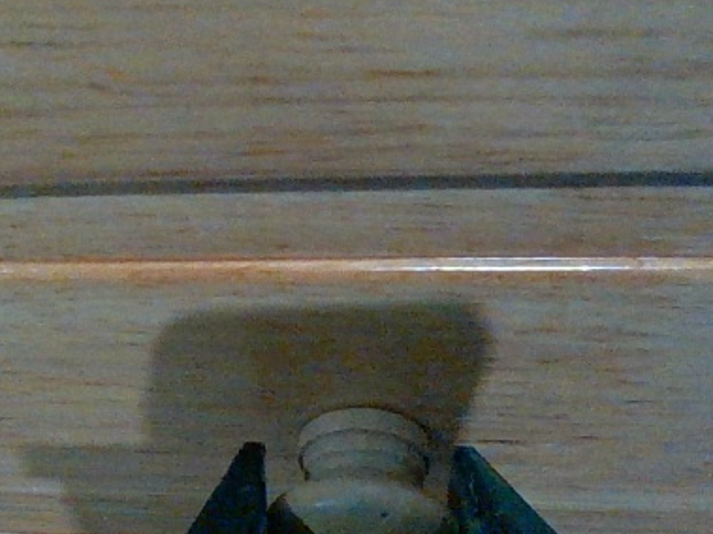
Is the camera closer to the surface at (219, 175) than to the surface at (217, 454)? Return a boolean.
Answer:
True
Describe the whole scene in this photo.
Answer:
A close-up shows light wooden furniture with horizontal grain, a dark gap running across it and a shiny ridge below the gap. At the bottom, a rounded knob sits between two dark gripper fingers. A shadow falls on the wood around the knob.
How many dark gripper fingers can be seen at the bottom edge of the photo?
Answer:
There are two dark gripper fingers.
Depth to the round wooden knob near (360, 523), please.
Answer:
8.5 centimetres.
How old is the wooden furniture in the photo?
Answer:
Can't tell from the photo.
